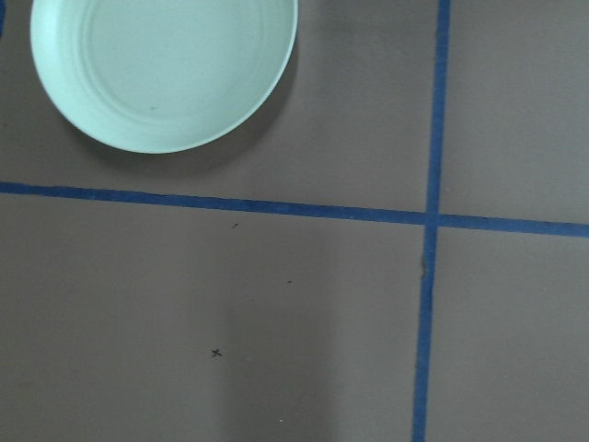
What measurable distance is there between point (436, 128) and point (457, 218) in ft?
0.246

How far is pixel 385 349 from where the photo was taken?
34.1 centimetres

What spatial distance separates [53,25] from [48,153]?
11.1 centimetres

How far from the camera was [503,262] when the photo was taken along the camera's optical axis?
0.334m

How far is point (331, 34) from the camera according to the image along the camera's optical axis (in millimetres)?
358

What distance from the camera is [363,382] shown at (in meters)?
0.341

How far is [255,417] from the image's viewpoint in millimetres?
349

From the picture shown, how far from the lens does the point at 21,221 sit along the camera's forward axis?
1.250 ft

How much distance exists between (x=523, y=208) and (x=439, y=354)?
0.434 ft

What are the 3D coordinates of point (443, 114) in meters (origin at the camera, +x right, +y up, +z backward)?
(0.120, 0.085, -0.345)

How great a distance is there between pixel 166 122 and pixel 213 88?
0.163 ft

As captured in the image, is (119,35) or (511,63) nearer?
(511,63)

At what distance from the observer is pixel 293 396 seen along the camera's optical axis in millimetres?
347

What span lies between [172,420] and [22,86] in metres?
0.328

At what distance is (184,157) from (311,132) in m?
0.112

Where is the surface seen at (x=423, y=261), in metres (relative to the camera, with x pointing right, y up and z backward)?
(0.103, -0.033, -0.341)

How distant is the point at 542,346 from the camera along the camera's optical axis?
0.328 m

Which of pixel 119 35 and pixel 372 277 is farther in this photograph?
pixel 119 35

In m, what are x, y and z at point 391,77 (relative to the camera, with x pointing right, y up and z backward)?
(0.079, 0.117, -0.351)

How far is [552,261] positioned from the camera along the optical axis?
330mm
